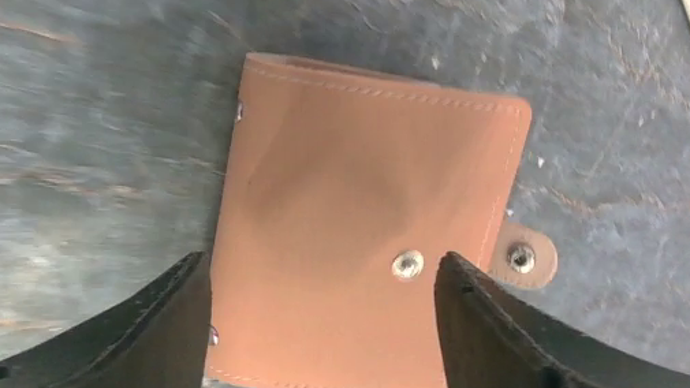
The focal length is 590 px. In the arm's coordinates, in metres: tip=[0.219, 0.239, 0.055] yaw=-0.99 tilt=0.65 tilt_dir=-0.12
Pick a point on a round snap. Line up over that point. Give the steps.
Round snap: pixel (407, 267)
Going straight down, the gripper lands at: (298, 236)
Gap right in the image: about 0.029 m
Gap up in the image: about -0.012 m
Image right, in the arm's axes = (cos(yaw), sin(yaw)) = (cos(-0.99), sin(-0.99)) = (0.549, -0.836)
Image up, in the arm's axes = (-sin(yaw), cos(yaw)) = (0.836, 0.549)
Move = gap right * image right + gap up * image up = 0.029 * (0.549, -0.836) + (-0.012) * (0.836, 0.549) = (0.006, -0.031) m
Target = tip + move = (0.219, 0.239) + (0.006, -0.031) = (0.225, 0.208) m
Length of the move = sqrt(0.006^2 + (-0.031)^2) = 0.032 m
Lined up to begin with (within 0.02 m)? 0.032 >= 0.02, so no
